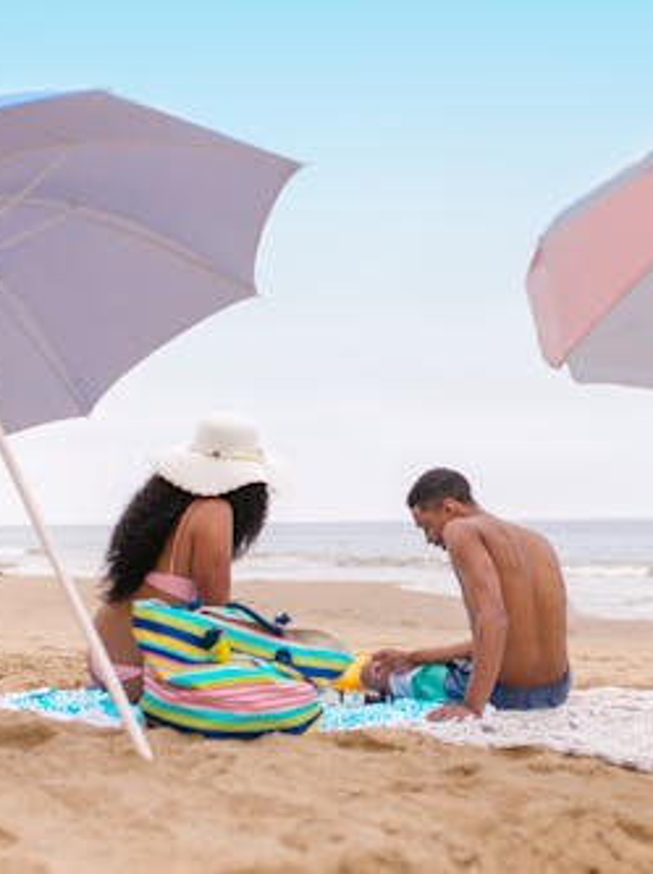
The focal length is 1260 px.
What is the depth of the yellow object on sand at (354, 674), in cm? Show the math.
Edge pixels: (357, 655), (356, 692)
Physical span: about 15.9 cm
Span in pixels = sqrt((357 - 356)^2 + (692 - 655)^2) = 37 px
Depth = focal length * physical span / span in pixels = 1260 * 15.9 / 37 = 541.5 cm
